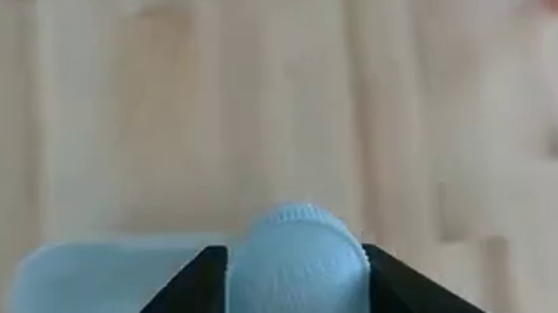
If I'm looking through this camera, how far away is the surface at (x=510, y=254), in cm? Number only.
33.9
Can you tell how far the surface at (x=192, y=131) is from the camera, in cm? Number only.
31.7
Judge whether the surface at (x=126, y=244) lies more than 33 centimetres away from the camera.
no
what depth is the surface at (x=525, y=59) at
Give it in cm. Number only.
36.1
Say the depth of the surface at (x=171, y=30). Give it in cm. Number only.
32.4
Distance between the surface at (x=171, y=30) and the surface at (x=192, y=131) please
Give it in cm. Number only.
6.0
